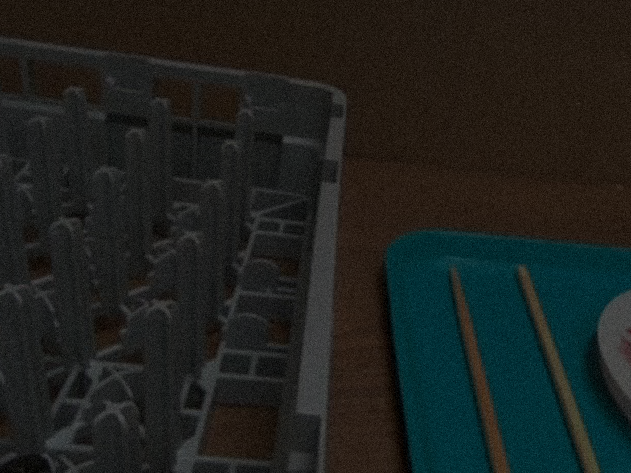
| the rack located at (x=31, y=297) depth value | 24.6 cm |
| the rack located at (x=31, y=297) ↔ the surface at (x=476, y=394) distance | 22.1 cm |
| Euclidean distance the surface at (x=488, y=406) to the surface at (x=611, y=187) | 38.0 cm |
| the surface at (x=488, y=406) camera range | 33.9 cm |
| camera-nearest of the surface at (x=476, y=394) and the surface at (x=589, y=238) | The surface at (x=476, y=394) |
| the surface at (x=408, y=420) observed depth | 31.4 cm |
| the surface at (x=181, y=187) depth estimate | 48.9 cm |
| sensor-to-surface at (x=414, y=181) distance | 58.8 cm |
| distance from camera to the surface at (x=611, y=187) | 63.1 cm |
